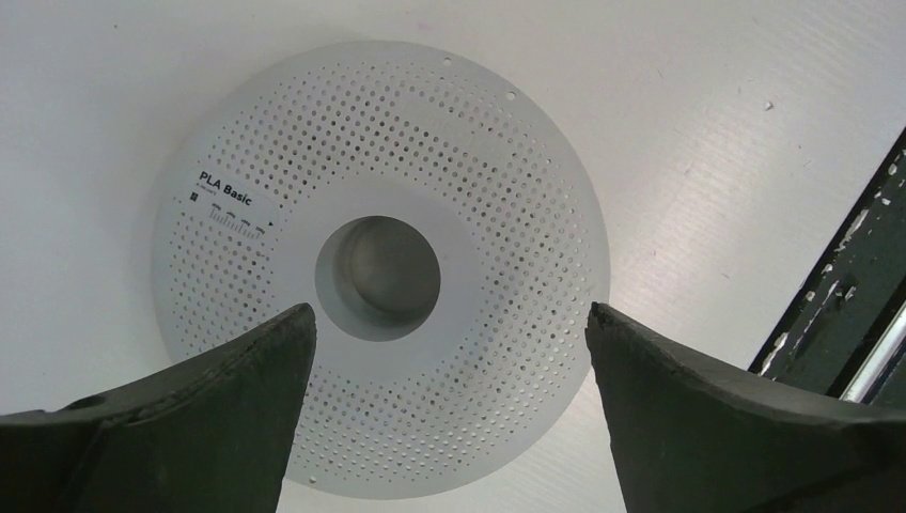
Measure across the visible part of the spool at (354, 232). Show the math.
Actual span ≈ 19.6 cm
Opposite edges: (226, 101), (546, 430)
Span in the image = sqrt((546 - 226)^2 + (430 - 101)^2) = 459 px
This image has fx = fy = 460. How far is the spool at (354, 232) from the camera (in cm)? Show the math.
Depth = focal length * actual span / span in the image = 460 * 19.6 / 459 = 19.6 cm
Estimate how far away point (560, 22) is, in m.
0.250
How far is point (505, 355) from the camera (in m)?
0.198
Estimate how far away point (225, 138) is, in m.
0.192
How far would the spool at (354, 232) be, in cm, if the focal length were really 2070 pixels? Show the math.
Depth = focal length * actual span / span in the image = 2070 * 19.6 / 459 = 88.4 cm
